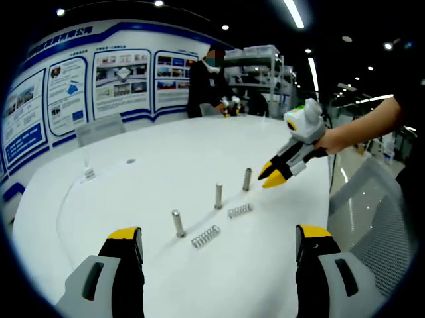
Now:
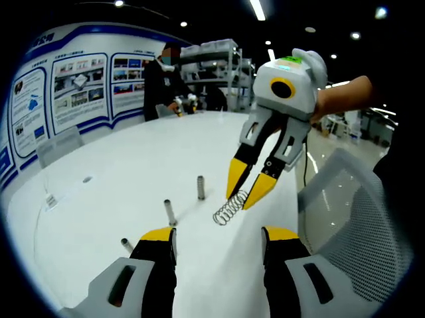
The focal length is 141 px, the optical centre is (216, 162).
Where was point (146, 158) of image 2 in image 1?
[193, 149]
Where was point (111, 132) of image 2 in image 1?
[154, 124]
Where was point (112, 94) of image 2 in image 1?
[155, 89]
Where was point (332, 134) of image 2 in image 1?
[367, 152]
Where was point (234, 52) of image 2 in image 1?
[276, 58]
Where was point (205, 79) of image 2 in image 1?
[248, 83]
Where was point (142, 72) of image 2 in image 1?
[186, 71]
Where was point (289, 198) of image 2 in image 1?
[323, 201]
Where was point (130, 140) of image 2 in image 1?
[175, 132]
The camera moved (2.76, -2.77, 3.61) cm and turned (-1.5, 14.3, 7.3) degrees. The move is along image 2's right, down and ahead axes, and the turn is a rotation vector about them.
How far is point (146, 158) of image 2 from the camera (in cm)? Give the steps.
Same point in image 1: (193, 149)
Lens distortion: too large to triangulate
Depth by eye ≈ 48.2 cm
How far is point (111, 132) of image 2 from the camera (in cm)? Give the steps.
Same point in image 1: (154, 124)
Lens distortion: too large to triangulate
Depth by eye ≈ 174.7 cm
